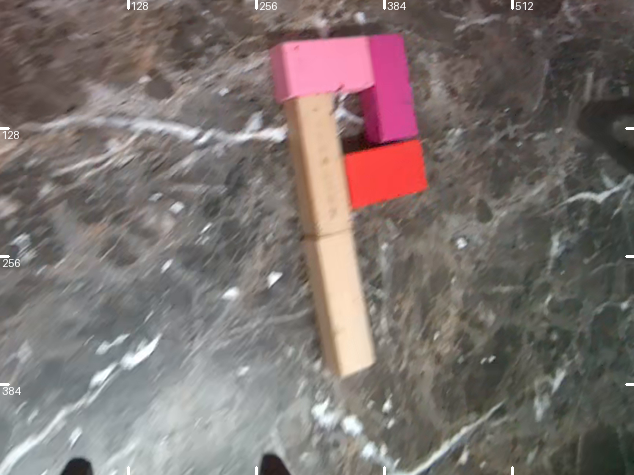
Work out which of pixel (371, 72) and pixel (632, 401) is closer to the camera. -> pixel (371, 72)
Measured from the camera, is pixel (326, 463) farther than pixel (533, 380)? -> no
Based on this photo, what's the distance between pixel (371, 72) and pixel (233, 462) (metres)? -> approx. 0.223 meters
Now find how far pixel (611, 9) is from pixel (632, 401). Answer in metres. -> approx. 0.301 meters
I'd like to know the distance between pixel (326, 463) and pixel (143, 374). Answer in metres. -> approx. 0.128 meters
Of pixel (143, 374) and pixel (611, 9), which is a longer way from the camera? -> pixel (611, 9)
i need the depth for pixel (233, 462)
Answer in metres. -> approx. 0.274 meters
